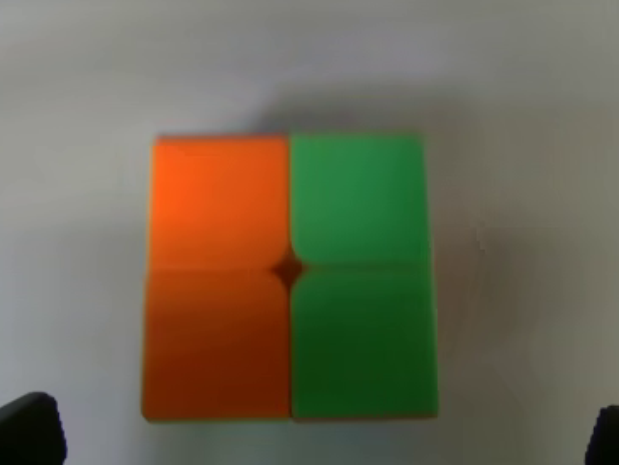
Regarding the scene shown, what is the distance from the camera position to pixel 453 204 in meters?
0.245

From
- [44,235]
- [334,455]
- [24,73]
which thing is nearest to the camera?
[334,455]

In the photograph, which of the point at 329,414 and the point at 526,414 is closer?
the point at 329,414

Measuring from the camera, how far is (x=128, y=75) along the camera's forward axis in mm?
265

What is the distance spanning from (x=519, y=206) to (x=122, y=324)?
180 millimetres

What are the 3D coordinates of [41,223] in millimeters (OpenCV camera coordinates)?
(-118, -4, 248)

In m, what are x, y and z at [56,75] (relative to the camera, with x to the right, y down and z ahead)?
(-0.119, -0.074, 0.266)

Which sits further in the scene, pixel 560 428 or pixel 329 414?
pixel 560 428

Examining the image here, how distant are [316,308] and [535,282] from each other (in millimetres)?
133

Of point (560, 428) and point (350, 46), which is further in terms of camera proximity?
point (350, 46)

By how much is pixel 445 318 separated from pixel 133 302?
132 mm

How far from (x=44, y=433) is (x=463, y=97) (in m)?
0.224

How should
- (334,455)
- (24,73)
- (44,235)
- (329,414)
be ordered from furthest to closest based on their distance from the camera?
1. (24,73)
2. (44,235)
3. (334,455)
4. (329,414)

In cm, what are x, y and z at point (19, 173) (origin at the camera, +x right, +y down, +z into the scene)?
(-13.0, -2.6, 25.4)

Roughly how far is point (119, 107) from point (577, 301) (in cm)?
22.3

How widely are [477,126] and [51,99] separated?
0.651ft

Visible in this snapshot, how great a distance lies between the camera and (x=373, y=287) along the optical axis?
5.72 inches

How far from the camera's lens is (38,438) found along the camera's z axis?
0.090 meters

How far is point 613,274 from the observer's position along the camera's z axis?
0.777ft

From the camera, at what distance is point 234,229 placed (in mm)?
150

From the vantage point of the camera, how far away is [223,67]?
26.4 cm

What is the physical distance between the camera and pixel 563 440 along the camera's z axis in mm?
221

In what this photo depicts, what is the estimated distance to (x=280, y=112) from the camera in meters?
0.258
